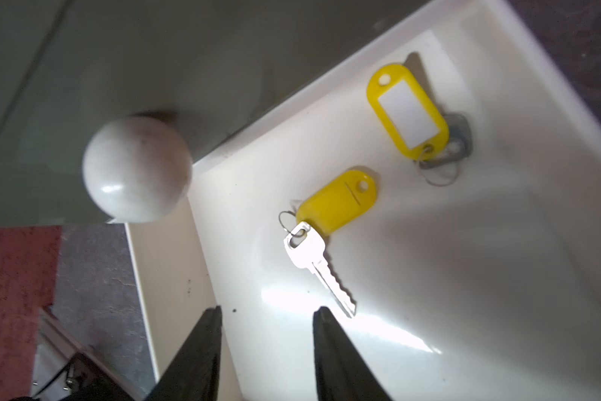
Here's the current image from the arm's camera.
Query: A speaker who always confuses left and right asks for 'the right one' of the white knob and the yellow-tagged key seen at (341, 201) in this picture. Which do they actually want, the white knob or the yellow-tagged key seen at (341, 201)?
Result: The white knob
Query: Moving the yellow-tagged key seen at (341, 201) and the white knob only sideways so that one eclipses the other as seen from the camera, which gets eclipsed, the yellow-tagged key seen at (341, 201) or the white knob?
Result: The yellow-tagged key
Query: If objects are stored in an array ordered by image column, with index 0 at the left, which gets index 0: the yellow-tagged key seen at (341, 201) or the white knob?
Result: The white knob
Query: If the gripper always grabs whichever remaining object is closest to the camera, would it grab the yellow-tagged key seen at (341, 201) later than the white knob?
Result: Yes
